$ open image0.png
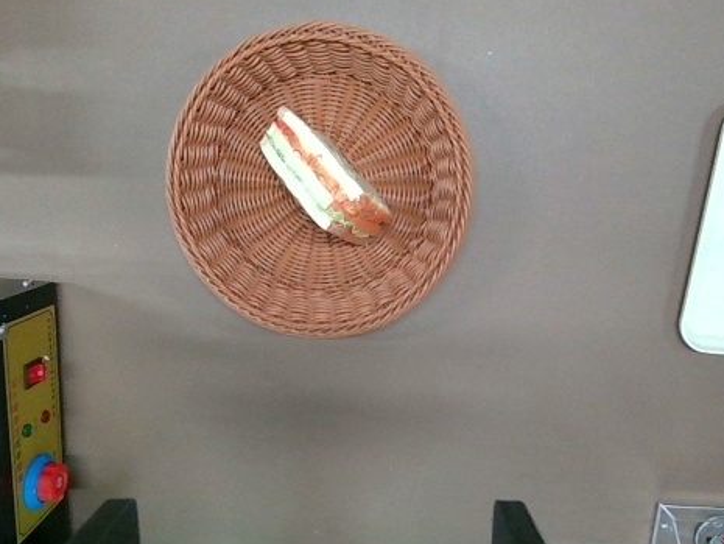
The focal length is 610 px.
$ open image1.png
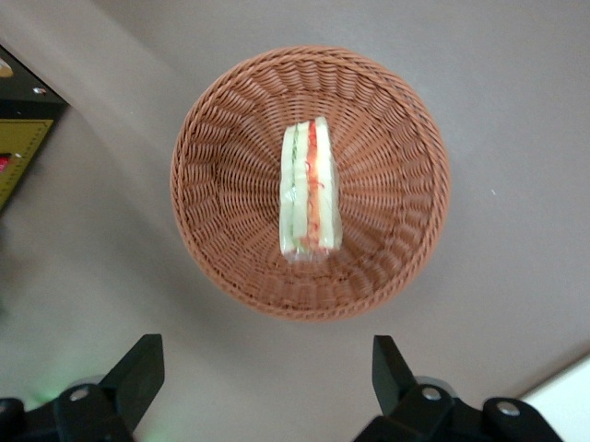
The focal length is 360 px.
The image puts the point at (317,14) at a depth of 14.8 inches.
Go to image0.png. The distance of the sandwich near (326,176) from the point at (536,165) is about 9.3 inches.
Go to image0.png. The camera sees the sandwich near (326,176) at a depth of 20.7 inches.
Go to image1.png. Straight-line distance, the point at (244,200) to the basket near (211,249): 2.7 inches.
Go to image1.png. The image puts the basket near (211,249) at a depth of 16.5 inches.
